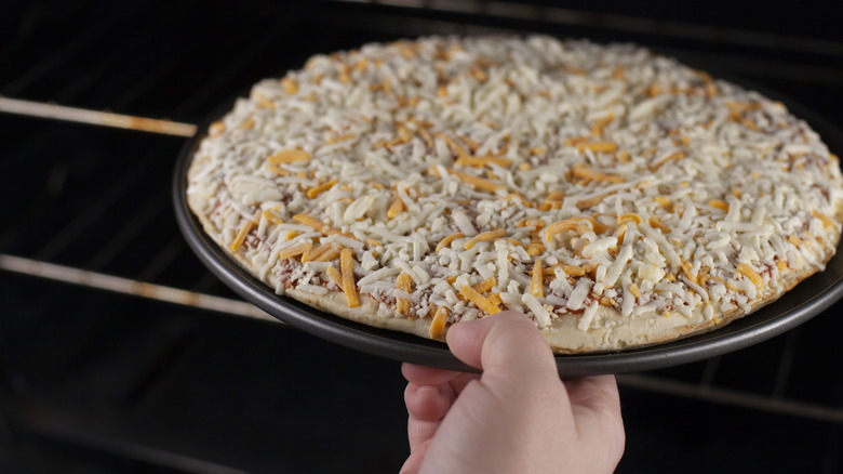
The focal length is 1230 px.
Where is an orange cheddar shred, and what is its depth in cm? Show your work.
Position in the image: (348, 277)
Endpoints: (346, 248), (352, 306)
Size in pixels = √((352 - 346)² + (306 - 248)²) = 58 px
Actual size ≈ 2.6 cm
Distance = focal length × actual size / size in pixels = 1230 × 2.6 / 58 = 55.1 cm
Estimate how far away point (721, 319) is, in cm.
53.4
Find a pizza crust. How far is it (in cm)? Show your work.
Position in the image: (556, 332)
Endpoints: (204, 229), (804, 278)
Size in pixels = √((804 - 204)² + (278 - 229)²) = 602 px
Actual size ≈ 25.6 cm
Distance = focal length × actual size / size in pixels = 1230 × 25.6 / 602 = 52.3 cm
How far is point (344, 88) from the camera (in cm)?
69.4
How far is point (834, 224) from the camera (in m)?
0.590
